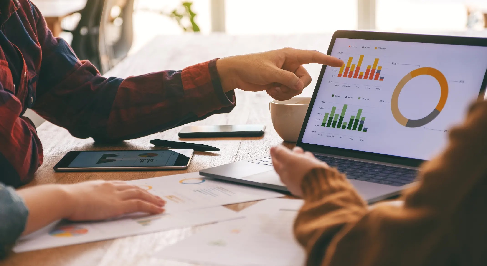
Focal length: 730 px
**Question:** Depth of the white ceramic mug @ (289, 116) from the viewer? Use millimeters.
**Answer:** 1183

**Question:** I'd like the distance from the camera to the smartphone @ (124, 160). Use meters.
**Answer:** 1.094

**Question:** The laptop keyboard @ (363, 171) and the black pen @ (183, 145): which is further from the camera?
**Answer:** black pen

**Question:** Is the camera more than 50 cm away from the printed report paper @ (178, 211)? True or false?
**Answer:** True.

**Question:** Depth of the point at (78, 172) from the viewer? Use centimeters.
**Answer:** 105.6

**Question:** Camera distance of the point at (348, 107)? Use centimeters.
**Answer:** 107.7

